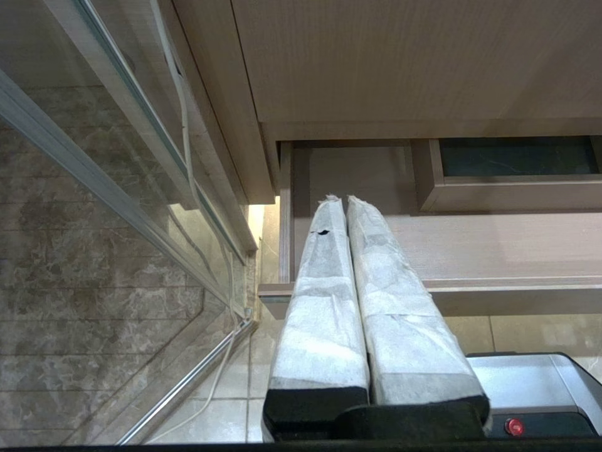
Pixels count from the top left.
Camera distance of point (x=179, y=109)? 43.4 cm
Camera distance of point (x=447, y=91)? 51.7 cm
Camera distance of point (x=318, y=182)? 79.2 cm
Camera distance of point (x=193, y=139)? 51.9 cm
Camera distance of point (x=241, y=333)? 87.0 cm
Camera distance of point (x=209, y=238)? 63.6 cm
